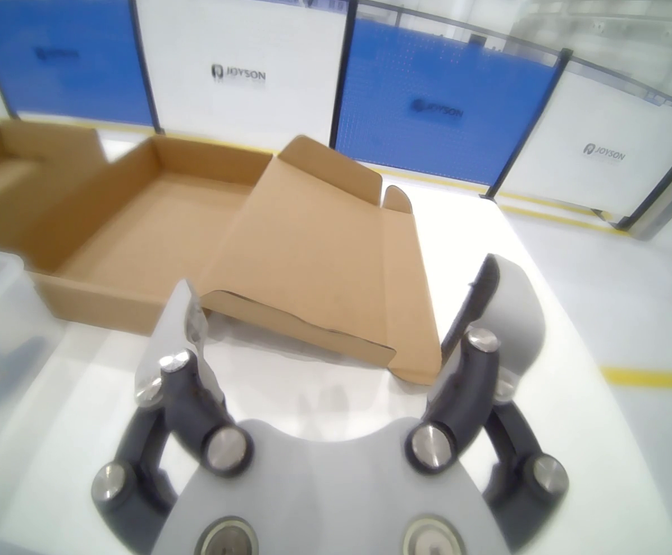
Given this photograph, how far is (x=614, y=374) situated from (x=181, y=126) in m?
3.45

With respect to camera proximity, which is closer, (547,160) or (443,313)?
(443,313)

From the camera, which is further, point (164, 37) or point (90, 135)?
point (164, 37)

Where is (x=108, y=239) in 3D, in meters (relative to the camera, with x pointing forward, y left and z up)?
(0.355, 0.310, 0.051)

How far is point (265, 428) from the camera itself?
6.5 cm

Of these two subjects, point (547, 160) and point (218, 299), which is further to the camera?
point (547, 160)

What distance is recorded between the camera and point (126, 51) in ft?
5.79

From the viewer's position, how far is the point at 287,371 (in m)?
0.28

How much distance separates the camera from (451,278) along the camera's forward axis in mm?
409

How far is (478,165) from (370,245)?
241.3cm

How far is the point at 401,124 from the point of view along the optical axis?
2056mm

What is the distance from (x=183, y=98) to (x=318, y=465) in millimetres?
2689

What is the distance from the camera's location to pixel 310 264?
32.9 centimetres

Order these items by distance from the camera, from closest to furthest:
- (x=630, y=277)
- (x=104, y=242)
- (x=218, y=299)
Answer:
1. (x=218, y=299)
2. (x=104, y=242)
3. (x=630, y=277)

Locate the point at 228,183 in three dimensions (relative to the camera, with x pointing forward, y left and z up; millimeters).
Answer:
(482, 197, 170)

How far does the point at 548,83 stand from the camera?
70.69 inches

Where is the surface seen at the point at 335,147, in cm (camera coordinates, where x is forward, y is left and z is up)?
(219.3, 1.2, 108.2)

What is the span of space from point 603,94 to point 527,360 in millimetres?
2988

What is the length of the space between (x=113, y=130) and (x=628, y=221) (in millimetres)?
5009

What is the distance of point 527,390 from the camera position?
30.1 cm

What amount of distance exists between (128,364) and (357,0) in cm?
223.6

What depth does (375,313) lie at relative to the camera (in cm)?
32.6

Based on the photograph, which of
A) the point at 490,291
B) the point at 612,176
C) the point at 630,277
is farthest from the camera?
the point at 612,176
